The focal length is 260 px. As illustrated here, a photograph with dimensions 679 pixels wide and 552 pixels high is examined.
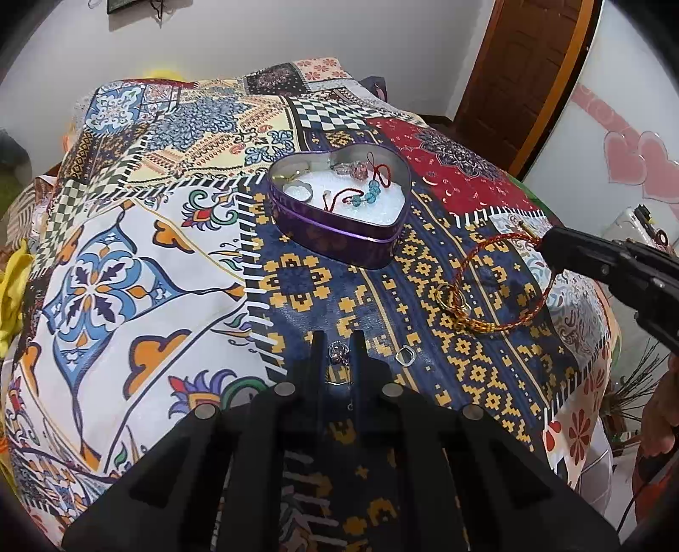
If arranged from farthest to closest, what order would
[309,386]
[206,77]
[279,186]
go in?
[206,77], [279,186], [309,386]

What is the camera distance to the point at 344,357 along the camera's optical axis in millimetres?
124

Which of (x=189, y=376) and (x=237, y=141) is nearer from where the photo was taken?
(x=189, y=376)

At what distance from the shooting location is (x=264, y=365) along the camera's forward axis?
0.344 ft

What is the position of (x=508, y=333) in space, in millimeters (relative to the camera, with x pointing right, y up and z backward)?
(104, -37, -134)

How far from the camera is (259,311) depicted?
0.132 meters

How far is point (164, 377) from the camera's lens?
8.2 cm

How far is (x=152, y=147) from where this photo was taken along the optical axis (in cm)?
19.8

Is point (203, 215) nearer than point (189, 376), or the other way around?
point (189, 376)

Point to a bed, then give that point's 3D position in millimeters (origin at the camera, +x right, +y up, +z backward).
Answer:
(127, 238), at (-138, 23, -126)

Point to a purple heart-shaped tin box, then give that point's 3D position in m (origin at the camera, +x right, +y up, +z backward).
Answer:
(340, 238), at (0.000, 0.020, -0.145)

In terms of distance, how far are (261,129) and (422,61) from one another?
177.2 cm

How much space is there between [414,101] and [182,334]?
2.061 metres

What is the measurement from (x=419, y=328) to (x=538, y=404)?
9.1 cm

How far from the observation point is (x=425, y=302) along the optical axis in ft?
0.471

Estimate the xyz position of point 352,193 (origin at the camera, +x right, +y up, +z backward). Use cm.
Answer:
(0.8, 5.4, -17.0)

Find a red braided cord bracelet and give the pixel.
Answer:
[501,297]

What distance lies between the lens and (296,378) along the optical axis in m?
0.087

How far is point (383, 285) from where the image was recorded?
0.149 meters

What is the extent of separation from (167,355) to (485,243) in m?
0.203

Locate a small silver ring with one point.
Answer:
(406,356)
